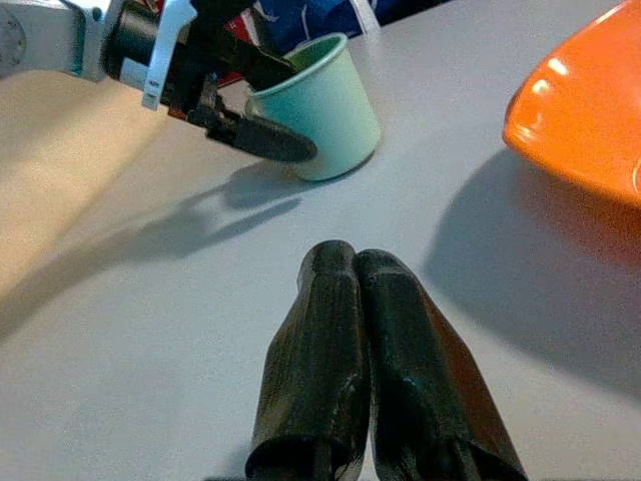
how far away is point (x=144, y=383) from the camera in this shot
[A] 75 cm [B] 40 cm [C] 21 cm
C

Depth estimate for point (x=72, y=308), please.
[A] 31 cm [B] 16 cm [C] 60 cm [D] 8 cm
A

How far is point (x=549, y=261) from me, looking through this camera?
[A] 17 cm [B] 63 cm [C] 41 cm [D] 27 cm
A

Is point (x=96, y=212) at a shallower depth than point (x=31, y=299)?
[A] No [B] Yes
A

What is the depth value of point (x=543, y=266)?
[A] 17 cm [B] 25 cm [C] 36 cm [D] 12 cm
A

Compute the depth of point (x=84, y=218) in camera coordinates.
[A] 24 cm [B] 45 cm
B

